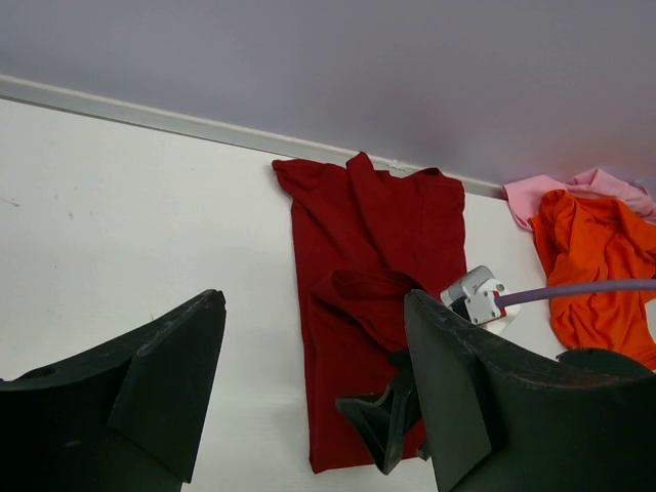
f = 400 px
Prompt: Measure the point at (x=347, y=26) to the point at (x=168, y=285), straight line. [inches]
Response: Approximately 13.4 inches

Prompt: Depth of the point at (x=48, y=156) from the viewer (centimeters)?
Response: Approximately 44.3 centimeters

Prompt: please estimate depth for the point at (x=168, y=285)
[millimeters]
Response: Approximately 429 millimeters

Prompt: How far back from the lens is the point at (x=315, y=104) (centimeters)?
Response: Approximately 52.5 centimeters

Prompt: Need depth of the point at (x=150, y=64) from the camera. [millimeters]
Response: Approximately 466 millimeters

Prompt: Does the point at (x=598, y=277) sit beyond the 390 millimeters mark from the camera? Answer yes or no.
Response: Yes

